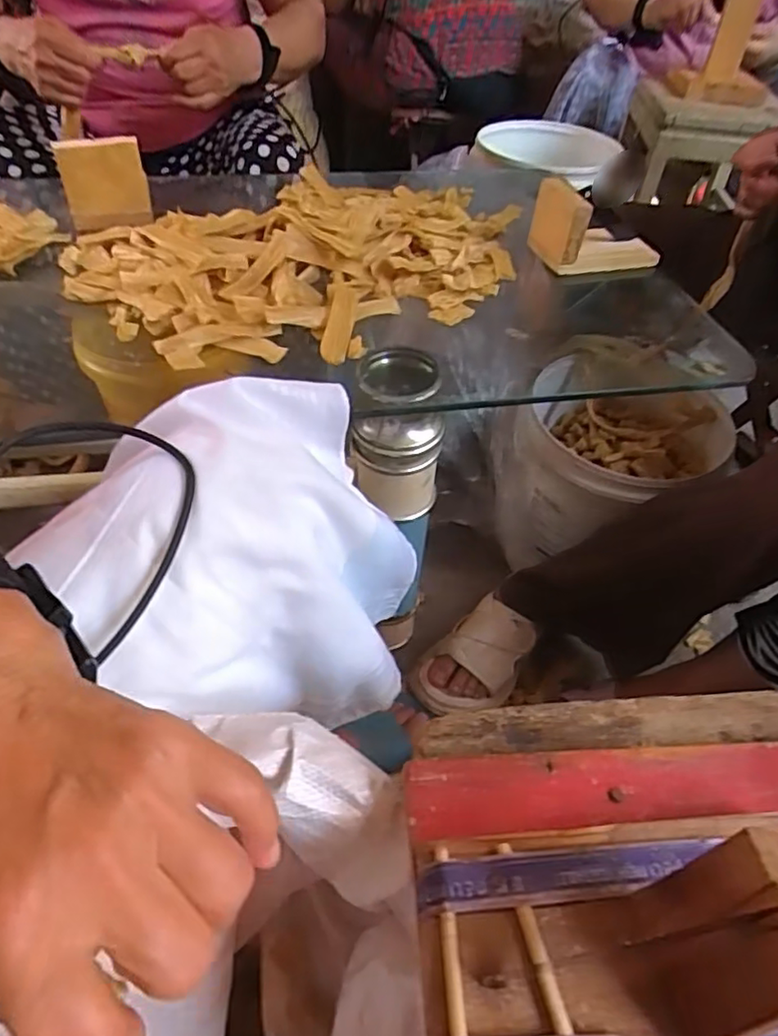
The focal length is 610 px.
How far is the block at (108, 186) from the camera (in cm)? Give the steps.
Edges: (82, 138), (96, 231)
Real size ≈ 9.2 cm
Apparent size = √((96 − 82)² + (231 − 138)²) = 94 px
Distance = focal length × real size / apparent size = 610 × 9.2 / 94 = 59.7 cm
